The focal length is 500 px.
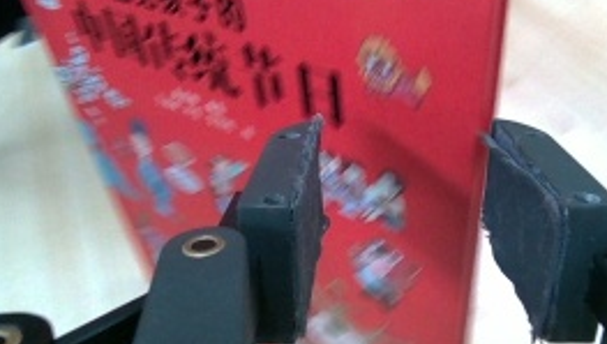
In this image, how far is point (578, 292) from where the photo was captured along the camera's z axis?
70 millimetres

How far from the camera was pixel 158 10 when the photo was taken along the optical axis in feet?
0.480

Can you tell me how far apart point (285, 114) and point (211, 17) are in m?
0.032

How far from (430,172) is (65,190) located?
0.318 metres

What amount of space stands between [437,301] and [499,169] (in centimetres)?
6.6

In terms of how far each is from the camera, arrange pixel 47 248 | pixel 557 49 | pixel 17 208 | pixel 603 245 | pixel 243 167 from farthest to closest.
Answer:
pixel 17 208 > pixel 47 248 > pixel 557 49 > pixel 243 167 > pixel 603 245

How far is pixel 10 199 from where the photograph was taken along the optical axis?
1.265 feet

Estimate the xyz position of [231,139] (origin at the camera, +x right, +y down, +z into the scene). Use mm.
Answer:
(-22, -10, 160)

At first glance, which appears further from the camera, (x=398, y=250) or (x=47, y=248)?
(x=47, y=248)

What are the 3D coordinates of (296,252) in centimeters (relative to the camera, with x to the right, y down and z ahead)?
(-0.1, 1.1, 7.3)

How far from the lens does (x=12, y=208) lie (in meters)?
0.380

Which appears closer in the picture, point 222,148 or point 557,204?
point 557,204

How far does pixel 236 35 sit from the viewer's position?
0.131 m

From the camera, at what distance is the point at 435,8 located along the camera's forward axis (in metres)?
0.089

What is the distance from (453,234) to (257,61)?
6.6cm

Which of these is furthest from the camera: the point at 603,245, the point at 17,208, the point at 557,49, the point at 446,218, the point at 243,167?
the point at 17,208

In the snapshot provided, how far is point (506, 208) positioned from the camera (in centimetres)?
8.3

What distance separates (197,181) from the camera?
190 mm

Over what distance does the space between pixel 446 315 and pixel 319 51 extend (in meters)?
0.080

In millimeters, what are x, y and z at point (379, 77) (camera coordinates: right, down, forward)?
(17, -21, 107)

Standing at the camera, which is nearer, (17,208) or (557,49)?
(557,49)

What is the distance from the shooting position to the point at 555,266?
70 mm

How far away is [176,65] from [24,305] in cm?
24.1
